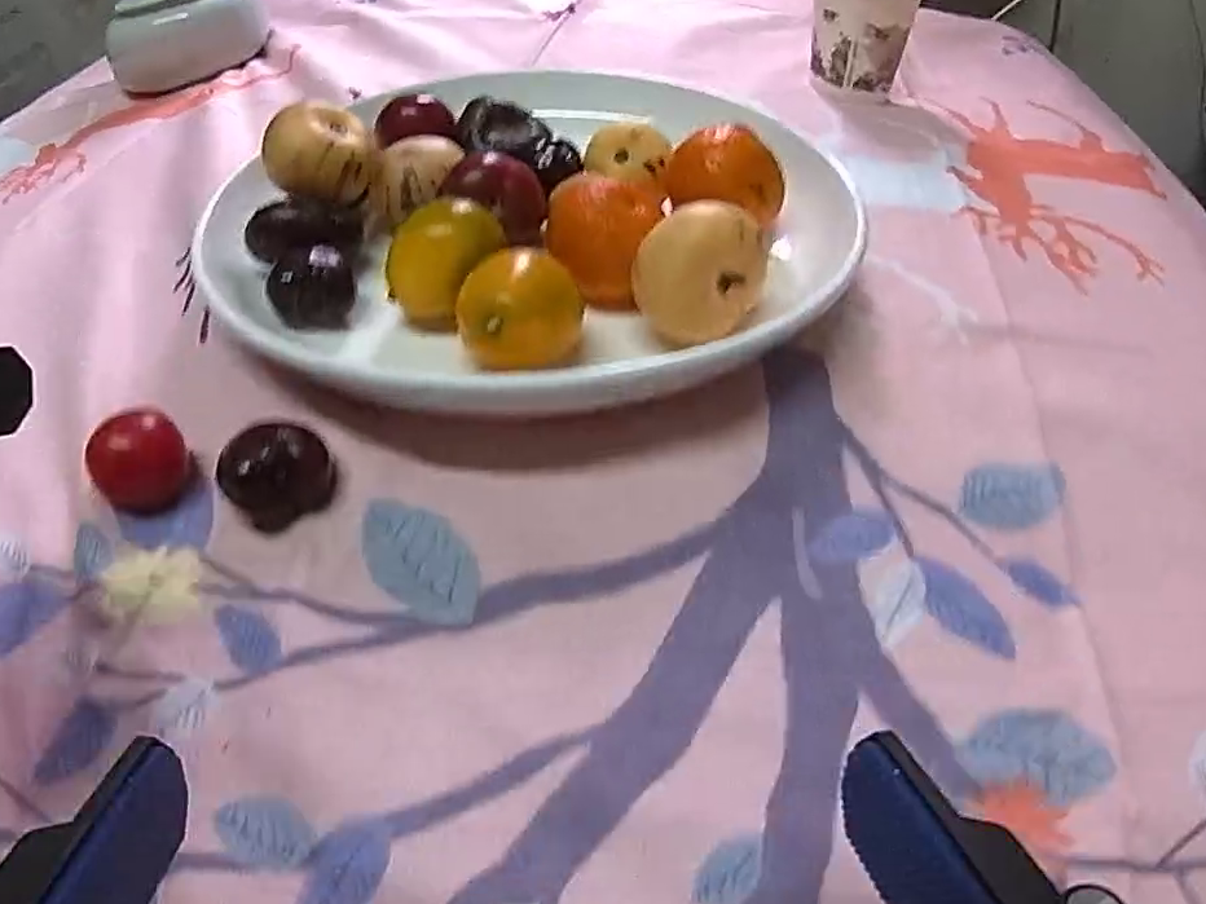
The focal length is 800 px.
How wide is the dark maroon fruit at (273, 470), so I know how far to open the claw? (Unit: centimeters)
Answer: 3.1cm
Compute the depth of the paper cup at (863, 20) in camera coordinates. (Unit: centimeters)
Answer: Around 36.5cm.
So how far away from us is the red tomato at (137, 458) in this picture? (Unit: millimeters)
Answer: It's 215mm away.
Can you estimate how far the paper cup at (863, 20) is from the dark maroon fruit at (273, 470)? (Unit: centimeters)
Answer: Around 41.4cm, point to point.
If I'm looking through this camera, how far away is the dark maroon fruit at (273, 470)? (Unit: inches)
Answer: It's 8.3in away.
